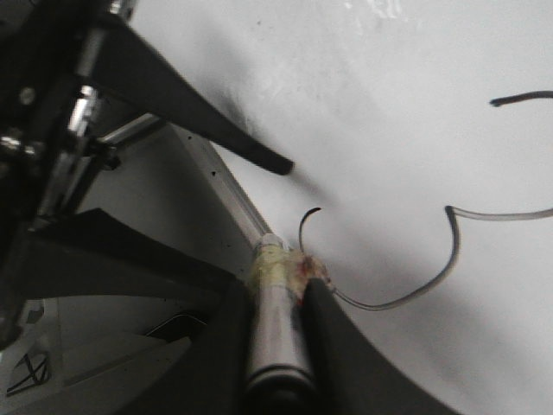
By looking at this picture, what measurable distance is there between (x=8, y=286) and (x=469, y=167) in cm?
18.0

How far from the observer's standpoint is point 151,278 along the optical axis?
0.494ft

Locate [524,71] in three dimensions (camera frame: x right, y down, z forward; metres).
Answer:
(0.093, -0.048, 0.162)

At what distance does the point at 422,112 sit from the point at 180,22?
184 millimetres

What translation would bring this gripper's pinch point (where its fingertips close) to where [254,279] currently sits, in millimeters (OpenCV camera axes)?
(-8, -9, 0)

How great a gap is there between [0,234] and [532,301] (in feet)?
0.644

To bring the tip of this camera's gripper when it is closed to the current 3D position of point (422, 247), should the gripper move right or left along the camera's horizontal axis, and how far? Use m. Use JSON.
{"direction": "right", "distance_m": 0.066}

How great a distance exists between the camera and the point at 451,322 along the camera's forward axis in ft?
0.636

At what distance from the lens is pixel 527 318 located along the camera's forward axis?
0.567 ft

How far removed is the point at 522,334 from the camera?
0.175 meters

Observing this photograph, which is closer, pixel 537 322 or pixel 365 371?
pixel 365 371

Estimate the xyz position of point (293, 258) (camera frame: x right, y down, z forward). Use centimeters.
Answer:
(0.4, 1.9, 13.2)

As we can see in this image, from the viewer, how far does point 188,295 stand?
159 millimetres

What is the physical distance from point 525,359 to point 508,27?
0.436 ft

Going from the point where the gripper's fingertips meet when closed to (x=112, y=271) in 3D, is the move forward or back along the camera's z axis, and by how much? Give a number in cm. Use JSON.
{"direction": "forward", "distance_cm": 2.9}

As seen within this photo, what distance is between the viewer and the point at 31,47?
0.393 ft

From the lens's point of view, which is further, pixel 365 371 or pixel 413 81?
pixel 413 81

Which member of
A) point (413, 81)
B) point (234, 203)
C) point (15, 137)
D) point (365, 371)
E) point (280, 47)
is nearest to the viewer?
point (365, 371)

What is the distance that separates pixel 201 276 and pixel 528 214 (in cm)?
13.0

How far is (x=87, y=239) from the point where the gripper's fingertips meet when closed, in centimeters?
7.5

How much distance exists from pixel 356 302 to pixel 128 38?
164 mm

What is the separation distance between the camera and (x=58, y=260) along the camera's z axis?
142mm

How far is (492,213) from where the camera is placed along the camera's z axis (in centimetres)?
17.6

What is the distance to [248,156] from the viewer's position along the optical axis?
187 mm

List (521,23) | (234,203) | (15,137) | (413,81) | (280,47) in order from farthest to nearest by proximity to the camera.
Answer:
(234,203) > (280,47) > (413,81) > (521,23) > (15,137)

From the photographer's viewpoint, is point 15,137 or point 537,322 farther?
point 537,322

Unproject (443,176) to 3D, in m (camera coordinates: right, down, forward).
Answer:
(0.072, -0.010, 0.187)
